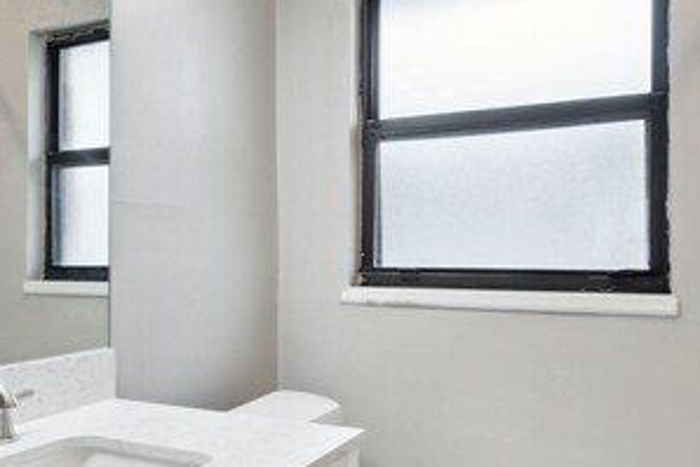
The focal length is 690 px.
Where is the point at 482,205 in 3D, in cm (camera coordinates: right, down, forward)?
(36, -8, 204)

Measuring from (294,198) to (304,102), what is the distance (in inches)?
11.6

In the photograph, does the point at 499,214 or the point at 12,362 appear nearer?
the point at 12,362

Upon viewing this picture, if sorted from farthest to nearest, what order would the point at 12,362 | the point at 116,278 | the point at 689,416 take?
the point at 689,416 > the point at 116,278 > the point at 12,362

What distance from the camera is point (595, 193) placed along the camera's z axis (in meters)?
1.92

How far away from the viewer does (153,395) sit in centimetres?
159

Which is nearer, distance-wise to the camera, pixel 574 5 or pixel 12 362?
pixel 12 362

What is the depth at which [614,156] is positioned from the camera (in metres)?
1.91

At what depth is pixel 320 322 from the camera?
2.09 meters

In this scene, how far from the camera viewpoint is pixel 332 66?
2.10 metres

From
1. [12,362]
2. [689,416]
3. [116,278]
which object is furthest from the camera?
[689,416]

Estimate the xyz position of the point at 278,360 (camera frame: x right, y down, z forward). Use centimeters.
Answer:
(-23, 40, 214)

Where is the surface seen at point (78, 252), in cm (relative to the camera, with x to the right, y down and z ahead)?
(-57, 4, 139)

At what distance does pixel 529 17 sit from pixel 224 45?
836 millimetres

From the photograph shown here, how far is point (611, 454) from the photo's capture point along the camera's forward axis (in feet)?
5.92

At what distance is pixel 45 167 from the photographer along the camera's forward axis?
1.33 meters

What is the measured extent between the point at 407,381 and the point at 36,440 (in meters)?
1.12

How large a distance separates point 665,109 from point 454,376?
2.78 feet

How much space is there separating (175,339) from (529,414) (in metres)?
0.94

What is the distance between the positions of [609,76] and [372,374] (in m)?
1.01

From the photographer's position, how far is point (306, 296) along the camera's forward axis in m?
2.11

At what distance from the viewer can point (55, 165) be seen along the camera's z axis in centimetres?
134
